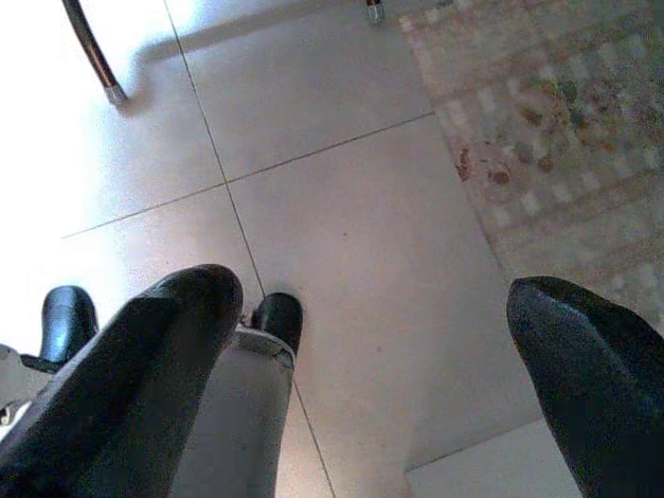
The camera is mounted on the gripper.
<question>I want to know how far point [630, 53] is from the camera.</question>
<answer>27.7 inches</answer>
<question>Report the depth value at point [558, 163].</question>
<answer>27.0 inches</answer>
<question>What distance separates point [455, 50] from the camera?</question>
<answer>27.0 inches</answer>
<question>Distance between point [455, 50] and point [366, 172] please</question>
<answer>9.8 inches</answer>
<question>What's the depth to point [422, 265]?</question>
<answer>26.1 inches</answer>
<question>Checking: how far is point [572, 178] from my camera right now?</question>
<answer>27.0 inches</answer>
